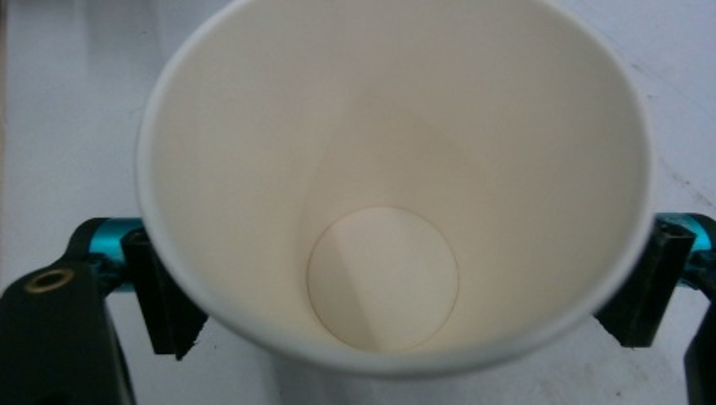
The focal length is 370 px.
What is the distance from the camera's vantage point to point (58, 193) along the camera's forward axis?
0.16 metres

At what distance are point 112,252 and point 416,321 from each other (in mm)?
91

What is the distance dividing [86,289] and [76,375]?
0.059 feet

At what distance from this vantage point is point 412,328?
4.71 inches

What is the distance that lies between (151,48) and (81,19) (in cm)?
5.8

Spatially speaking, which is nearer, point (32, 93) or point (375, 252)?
point (375, 252)

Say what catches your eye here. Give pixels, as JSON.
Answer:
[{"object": "paper cup", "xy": [392, 181]}]

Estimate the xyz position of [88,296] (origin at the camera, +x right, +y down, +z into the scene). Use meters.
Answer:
(-0.042, 0.014, 0.057)

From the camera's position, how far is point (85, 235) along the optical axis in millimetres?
73

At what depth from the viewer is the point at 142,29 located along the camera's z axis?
210mm

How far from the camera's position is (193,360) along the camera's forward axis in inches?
4.81

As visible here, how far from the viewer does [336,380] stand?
0.12m

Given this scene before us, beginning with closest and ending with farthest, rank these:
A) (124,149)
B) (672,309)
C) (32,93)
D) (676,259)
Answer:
(676,259)
(672,309)
(124,149)
(32,93)

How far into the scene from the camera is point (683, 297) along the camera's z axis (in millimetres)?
123

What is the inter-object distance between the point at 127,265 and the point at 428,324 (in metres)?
0.09

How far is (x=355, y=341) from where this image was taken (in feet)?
0.39

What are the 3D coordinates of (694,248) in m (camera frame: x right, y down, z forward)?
(0.061, 0.008, 0.066)

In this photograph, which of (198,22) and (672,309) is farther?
(198,22)
